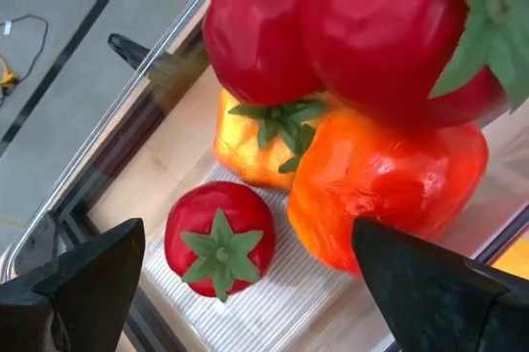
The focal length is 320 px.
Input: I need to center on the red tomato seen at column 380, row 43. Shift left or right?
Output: right
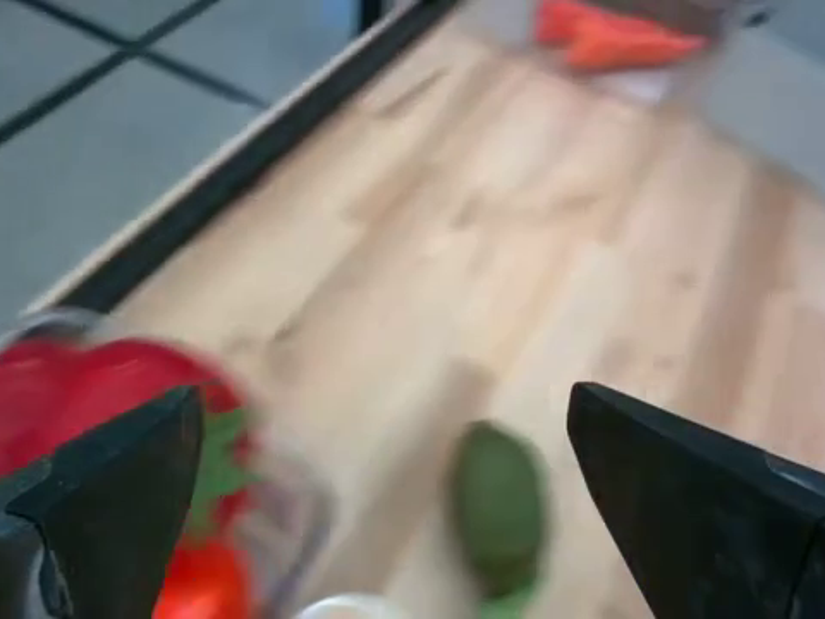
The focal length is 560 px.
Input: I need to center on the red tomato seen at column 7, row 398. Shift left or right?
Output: left
